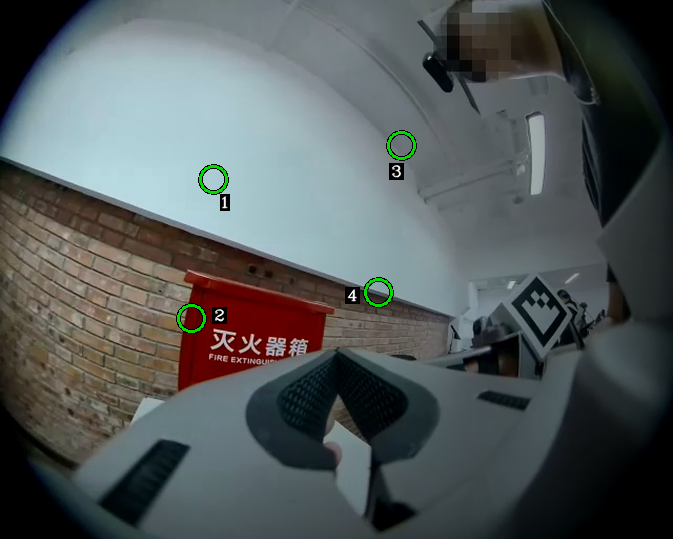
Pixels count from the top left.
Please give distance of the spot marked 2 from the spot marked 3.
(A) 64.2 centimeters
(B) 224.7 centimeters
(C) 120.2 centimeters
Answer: (B)
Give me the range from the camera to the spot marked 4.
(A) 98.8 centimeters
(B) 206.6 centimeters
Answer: (A)
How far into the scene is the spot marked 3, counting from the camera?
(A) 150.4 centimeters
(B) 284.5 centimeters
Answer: (A)
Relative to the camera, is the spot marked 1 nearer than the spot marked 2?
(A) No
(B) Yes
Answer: (A)
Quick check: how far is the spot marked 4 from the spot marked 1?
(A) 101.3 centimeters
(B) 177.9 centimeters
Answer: (A)
